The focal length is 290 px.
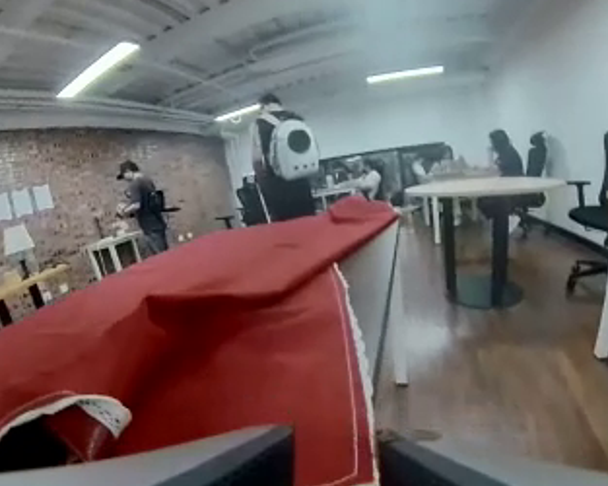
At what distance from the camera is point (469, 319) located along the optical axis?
1503 millimetres

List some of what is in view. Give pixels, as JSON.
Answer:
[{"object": "white-trimmed hem", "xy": [368, 444]}]

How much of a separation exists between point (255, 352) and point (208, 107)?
6140 mm

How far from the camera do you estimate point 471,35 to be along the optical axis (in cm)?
333.6

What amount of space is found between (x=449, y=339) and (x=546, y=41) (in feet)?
10.827

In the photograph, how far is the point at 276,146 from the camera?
2127mm

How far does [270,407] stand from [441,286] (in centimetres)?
215.4

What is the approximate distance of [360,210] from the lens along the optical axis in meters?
0.901

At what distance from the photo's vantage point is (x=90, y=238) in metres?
3.636

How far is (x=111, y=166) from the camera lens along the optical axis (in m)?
4.070

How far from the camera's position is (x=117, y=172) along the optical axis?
4172 millimetres

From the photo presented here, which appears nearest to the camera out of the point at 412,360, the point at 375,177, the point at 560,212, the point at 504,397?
the point at 504,397

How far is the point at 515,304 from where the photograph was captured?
1521 millimetres

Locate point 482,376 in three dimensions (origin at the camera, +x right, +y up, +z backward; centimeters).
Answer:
(76.4, -55.9, -103.4)

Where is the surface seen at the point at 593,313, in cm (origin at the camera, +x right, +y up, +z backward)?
(164.2, -35.4, -117.6)

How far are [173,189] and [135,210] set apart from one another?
2.183 metres

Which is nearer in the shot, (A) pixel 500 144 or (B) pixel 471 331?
(B) pixel 471 331
